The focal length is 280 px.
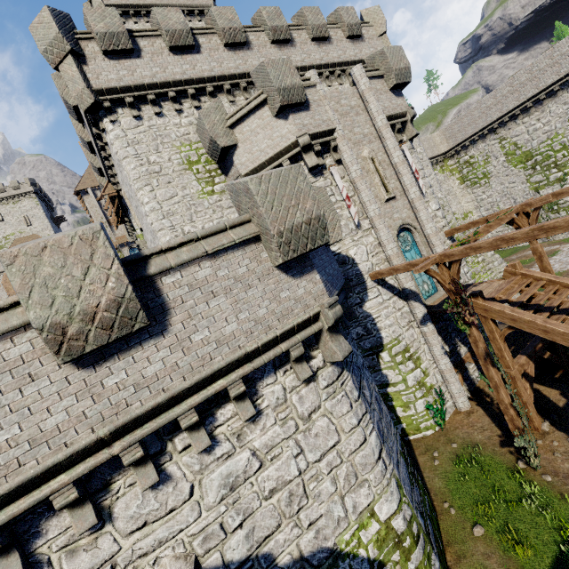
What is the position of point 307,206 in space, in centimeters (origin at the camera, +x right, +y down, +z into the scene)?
(48, -164, 601)

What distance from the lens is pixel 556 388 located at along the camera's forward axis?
463 inches

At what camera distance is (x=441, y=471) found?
36.2 feet

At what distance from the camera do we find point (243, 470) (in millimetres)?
5777

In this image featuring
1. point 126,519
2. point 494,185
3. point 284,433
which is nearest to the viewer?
point 126,519

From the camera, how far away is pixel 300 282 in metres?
6.45

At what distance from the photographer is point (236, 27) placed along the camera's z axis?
1521cm

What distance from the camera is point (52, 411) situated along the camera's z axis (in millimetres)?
4379

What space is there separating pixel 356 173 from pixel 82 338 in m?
12.1

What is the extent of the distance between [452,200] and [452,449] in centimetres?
3103

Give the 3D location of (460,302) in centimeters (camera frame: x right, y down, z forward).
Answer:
(580, 60, 935)

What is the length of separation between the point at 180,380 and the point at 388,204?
1261 centimetres

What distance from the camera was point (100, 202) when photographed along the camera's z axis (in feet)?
136

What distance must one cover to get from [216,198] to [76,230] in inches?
408

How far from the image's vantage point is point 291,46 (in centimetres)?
1709

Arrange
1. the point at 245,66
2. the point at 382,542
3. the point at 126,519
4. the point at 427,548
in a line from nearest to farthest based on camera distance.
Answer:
the point at 126,519, the point at 382,542, the point at 427,548, the point at 245,66

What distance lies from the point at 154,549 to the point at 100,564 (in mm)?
804

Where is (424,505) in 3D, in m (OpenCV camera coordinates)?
(4.25, 6.70, 8.62)

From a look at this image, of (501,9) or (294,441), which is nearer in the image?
(294,441)

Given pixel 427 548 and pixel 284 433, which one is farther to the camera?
pixel 427 548

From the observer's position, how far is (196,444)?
17.6ft

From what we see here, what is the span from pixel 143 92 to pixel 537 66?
32761 millimetres

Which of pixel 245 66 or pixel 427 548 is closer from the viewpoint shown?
pixel 427 548
